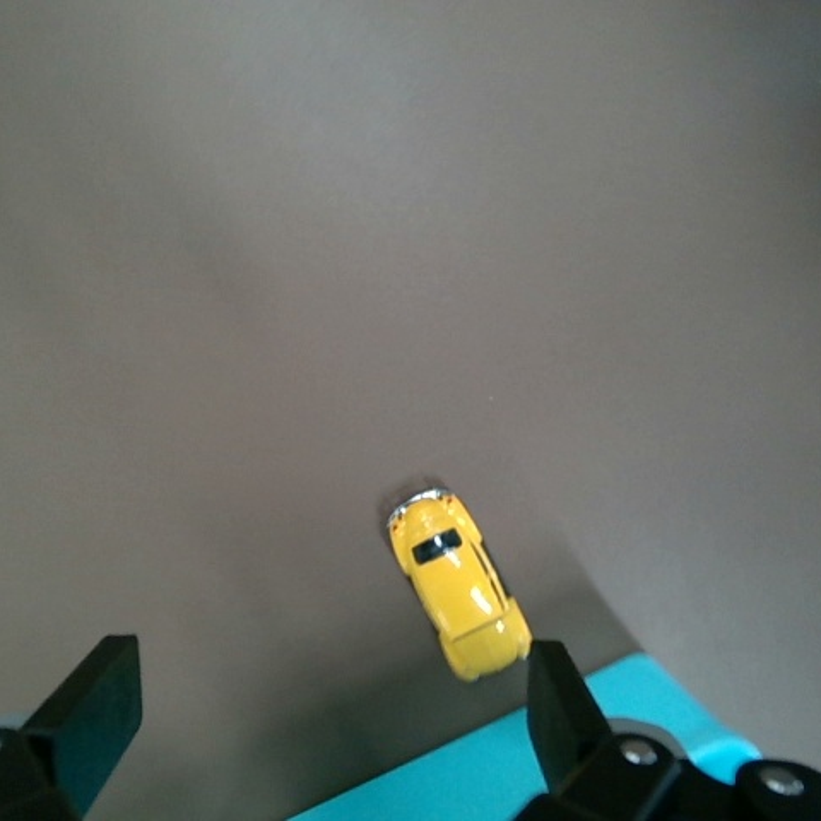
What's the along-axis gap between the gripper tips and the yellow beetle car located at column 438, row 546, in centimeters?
16.6 centimeters more.
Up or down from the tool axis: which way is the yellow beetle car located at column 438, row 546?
Move down.
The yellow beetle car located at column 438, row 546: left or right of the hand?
The yellow beetle car located at column 438, row 546? right.
